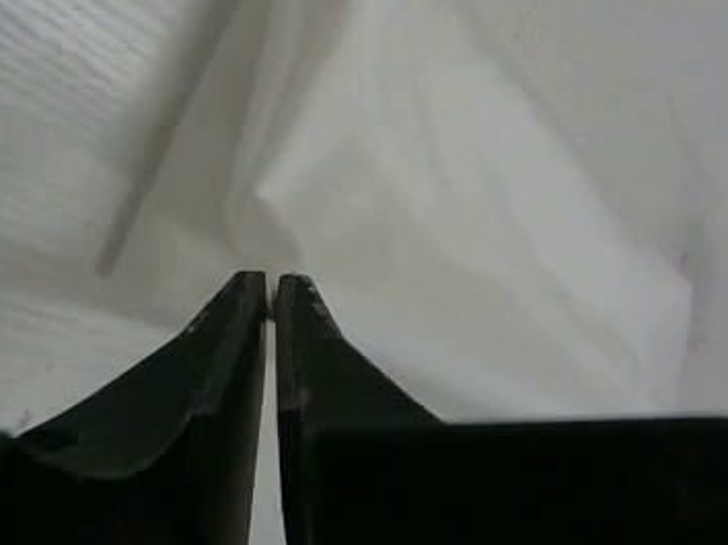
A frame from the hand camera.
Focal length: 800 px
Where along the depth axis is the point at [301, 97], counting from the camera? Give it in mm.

199 millimetres, roughly.

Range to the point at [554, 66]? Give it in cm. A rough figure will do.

31 centimetres from the camera.

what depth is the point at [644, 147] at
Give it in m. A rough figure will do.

That's 0.41 metres.

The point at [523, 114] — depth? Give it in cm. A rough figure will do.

30 centimetres, roughly.

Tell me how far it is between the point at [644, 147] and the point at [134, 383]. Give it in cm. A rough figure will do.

approx 36 centimetres

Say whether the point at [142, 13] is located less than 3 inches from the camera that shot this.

No.

